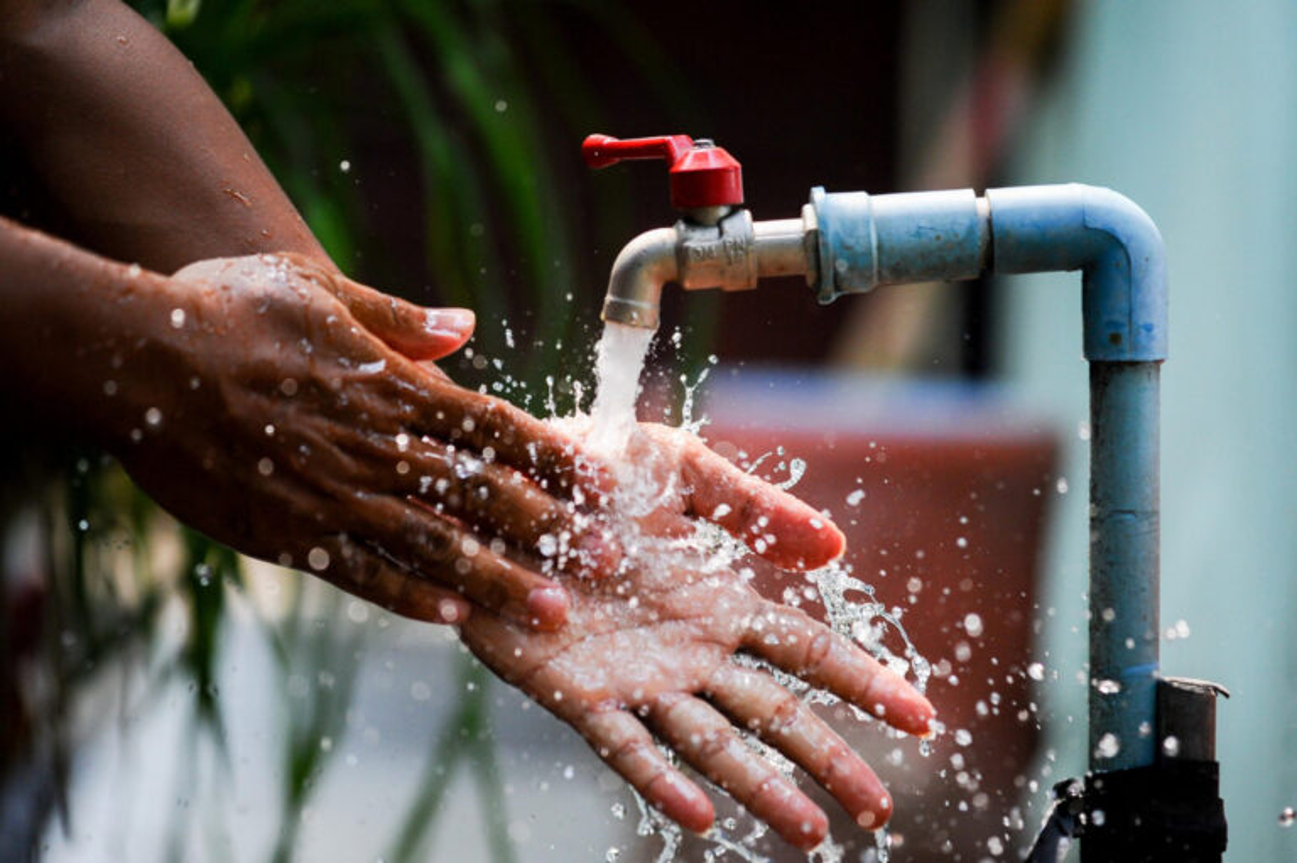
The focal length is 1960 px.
which nearer the pipe elbow joint near (1096, 255) or the spot at (49, 673)	pipe elbow joint near (1096, 255)
the blue painted pipe near (1115, 382) distance to camera (cm)	65.2
the spot at (223, 402)/the spot at (105, 640) farther from lens	spot at (105, 640)
the outdoor faucet near (698, 230) depth (cm)	65.9
the spot at (406, 537) distance from lens (cm)	72.7
the pipe elbow joint near (1096, 255) distance from the outdoor faucet near (698, 230) (cm)	13.3
